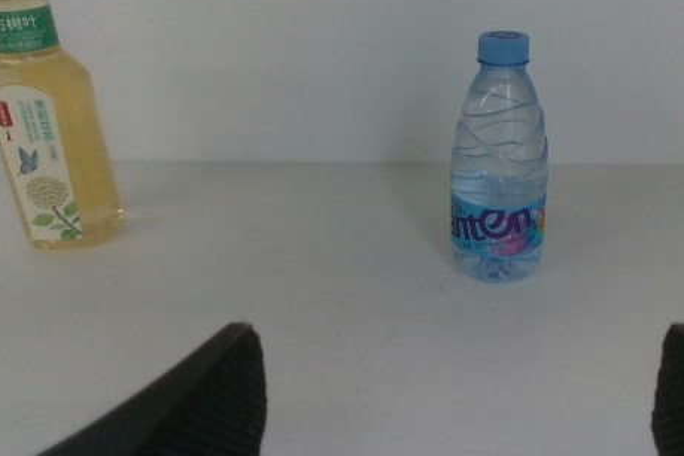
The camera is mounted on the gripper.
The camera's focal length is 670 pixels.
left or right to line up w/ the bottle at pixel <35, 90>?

left

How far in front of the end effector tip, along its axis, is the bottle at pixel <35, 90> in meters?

0.349m

